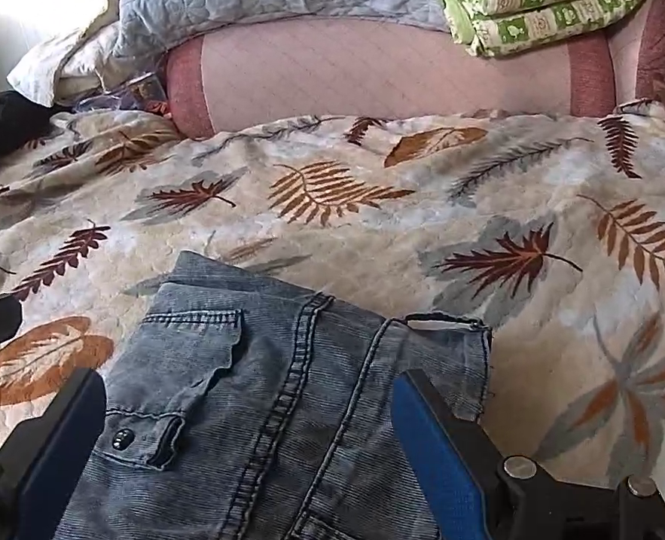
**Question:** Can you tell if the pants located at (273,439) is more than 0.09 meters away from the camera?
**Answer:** Yes

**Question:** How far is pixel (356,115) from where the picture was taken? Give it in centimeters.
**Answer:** 71.8 centimeters

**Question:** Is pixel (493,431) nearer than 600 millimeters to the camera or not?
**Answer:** Yes

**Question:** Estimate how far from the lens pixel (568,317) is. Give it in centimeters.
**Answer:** 32.5 centimeters

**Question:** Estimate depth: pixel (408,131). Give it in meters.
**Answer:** 0.654 meters

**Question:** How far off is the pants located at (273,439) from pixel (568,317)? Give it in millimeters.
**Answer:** 242 millimeters

